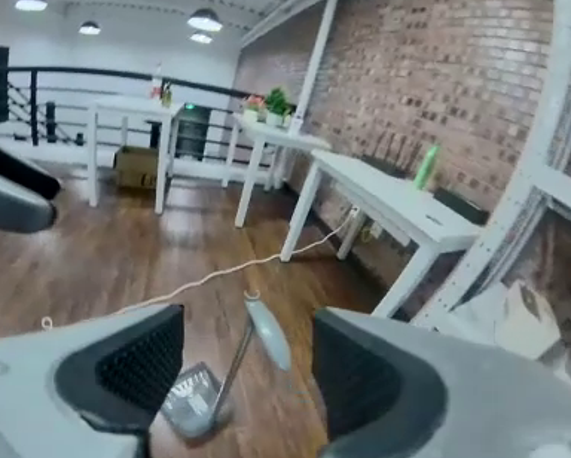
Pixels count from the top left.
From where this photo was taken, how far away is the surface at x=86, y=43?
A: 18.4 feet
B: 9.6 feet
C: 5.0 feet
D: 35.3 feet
B
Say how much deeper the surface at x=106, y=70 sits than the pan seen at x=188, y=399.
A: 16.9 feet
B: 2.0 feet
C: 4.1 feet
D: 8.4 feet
B
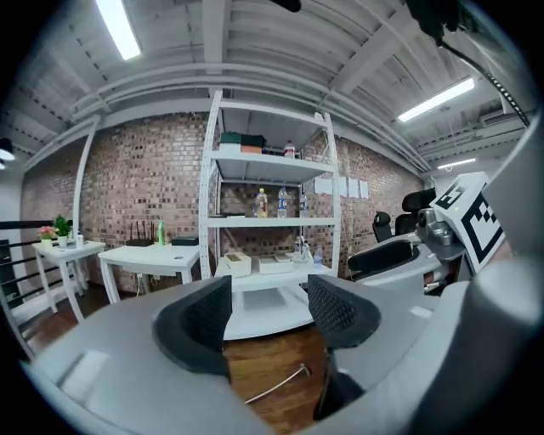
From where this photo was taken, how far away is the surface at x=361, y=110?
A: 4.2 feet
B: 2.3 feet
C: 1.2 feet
A
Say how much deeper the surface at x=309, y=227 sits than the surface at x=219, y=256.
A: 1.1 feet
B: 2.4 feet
A
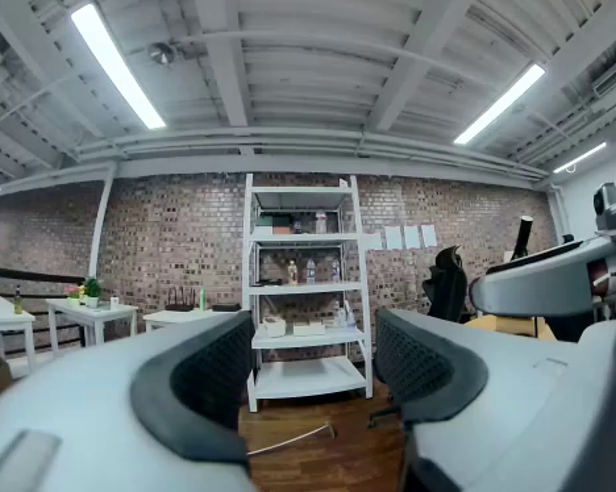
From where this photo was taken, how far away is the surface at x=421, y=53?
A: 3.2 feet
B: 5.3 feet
A
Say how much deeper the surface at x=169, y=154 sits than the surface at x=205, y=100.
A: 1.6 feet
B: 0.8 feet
A
